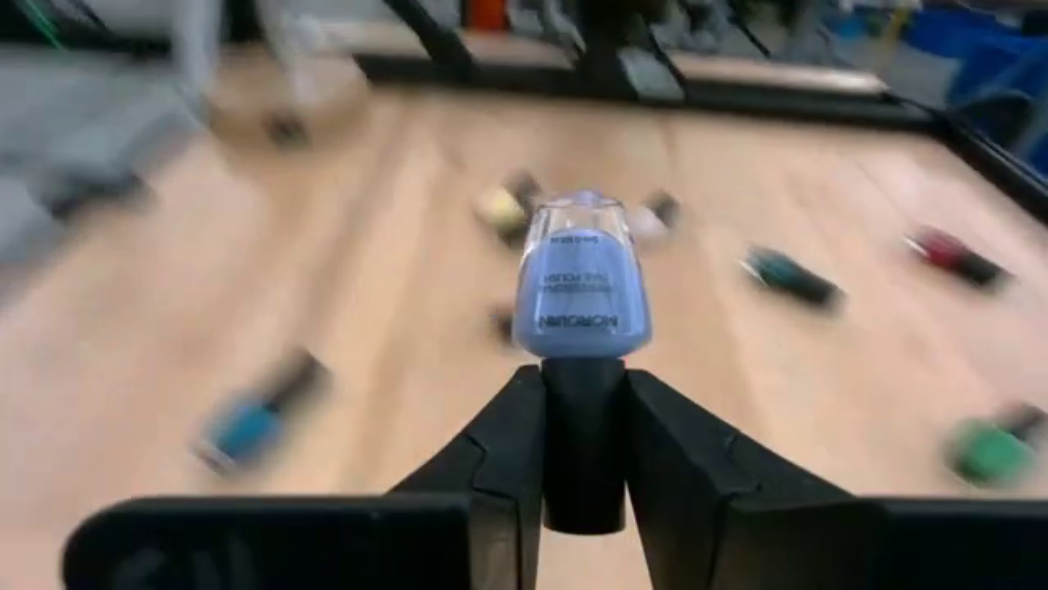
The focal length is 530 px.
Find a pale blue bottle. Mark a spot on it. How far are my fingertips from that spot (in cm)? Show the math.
Where the fingertips would meet: at (578, 388), depth ≈ 10.9 cm
Pale blue bottle: at (583, 299), depth ≈ 9.5 cm
Forward = object depth - fingertip depth = 9.5 - 10.9 = -1.4 cm
Right of the fingertips ≈ 0.0 cm
Down from the fingertips ≈ -1.8 cm
Total distance = sqrt(forward^2 + right^2 + down^2) = sqrt((-1.4)^2 + 0.0^2 + (-1.8)^2) = 2.3 cm
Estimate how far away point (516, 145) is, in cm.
47.7
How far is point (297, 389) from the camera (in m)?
0.25
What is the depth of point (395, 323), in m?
0.30
